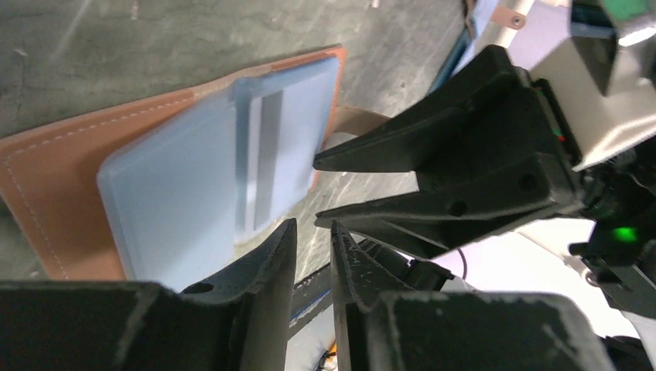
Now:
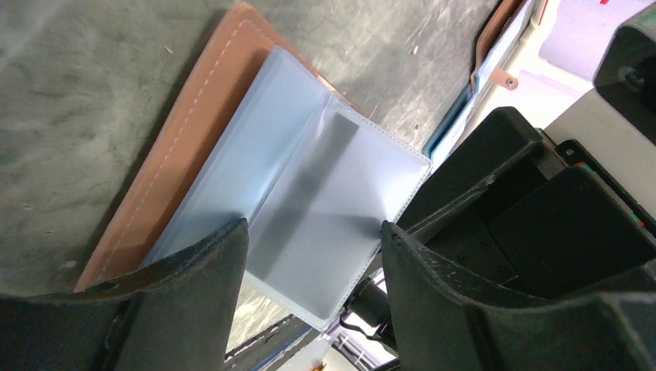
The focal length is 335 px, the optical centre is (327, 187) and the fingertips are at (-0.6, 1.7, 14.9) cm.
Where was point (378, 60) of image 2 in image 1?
[324, 22]
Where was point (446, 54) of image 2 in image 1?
[423, 0]
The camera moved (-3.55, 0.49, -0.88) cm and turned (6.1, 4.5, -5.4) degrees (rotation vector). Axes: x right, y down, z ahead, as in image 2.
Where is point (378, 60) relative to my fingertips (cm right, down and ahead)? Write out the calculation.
Same point in image 1: (324, 22)
Lens distortion: small
Without the rotation = (324, 22) rotated by (-6.1, -4.5, 5.4) degrees = (312, 63)
Shift in x = 312 - 378 = -66 px
Pixels from centre = 312 - 327 = -15 px
Depth = (focal length × move right - pixels from centre × move ahead) / shift = (335 × (-3.55) - (-15) × (-0.88)) / (-66) = (-1189.25 - 13.2) / (-66) = -1202.45 / (-66) = 18.2 cm
Right of the camera = (x - centre x) × depth / focal length = (378 - 327) × 18.2 / 335 = 2.8 cm
Down from the camera = (y - centre y) × depth / focal length = (60 - 187) × 18.2 / 335 = -6.9 cm
From the fingertips = (right, down, depth) - fingertips = (2.8, -6.9, 18.2) - (-0.6, 1.7, 14.9) = (3.4, -8.6, 3.3) cm
If I closed now, would that point be between the fingertips? no
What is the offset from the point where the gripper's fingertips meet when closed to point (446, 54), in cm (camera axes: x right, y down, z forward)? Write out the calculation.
Same point in image 1: (423, 0)
Lens distortion: small
Without the rotation = (423, 0) rotated by (-6.1, -4.5, 5.4) degrees = (405, 55)
Shift in x = 405 - 446 = -41 px
Pixels from centre = 405 - 327 = 78 px
Depth = (focal length × move right - pixels from centre × move ahead) / shift = (335 × (-3.55) - 78 × (-0.88)) / (-41) = (-1189.25 - (-68.64)) / (-41) = -1120.61 / (-41) = 27.3 cm
Right of the camera = (x - centre x) × depth / focal length = (446 - 327) × 27.3 / 335 = 9.7 cm
Down from the camera = (y - centre y) × depth / focal length = (54 - 187) × 27.3 / 335 = -10.8 cm
From the fingertips = (right, down, depth) - fingertips = (9.7, -10.8, 27.3) - (-0.6, 1.7, 14.9) = (10.3, -12.5, 12.4) cm
If I closed now, would that point be between the fingertips? no
